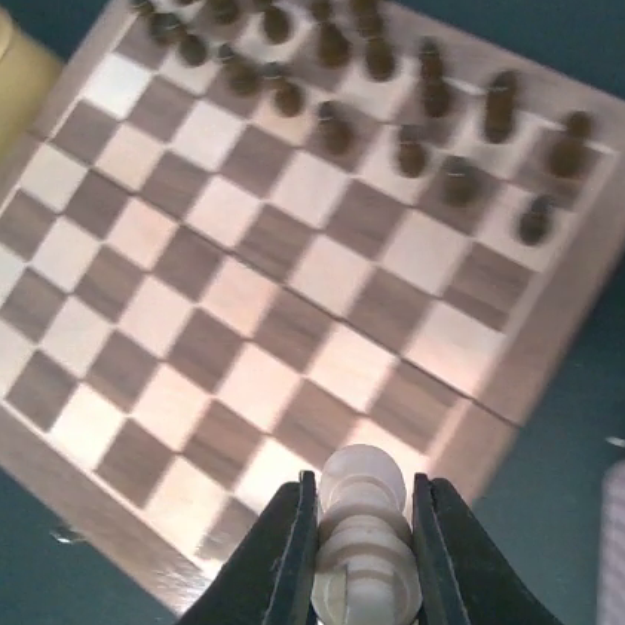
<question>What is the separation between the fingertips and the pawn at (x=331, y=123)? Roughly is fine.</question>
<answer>0.19 m</answer>
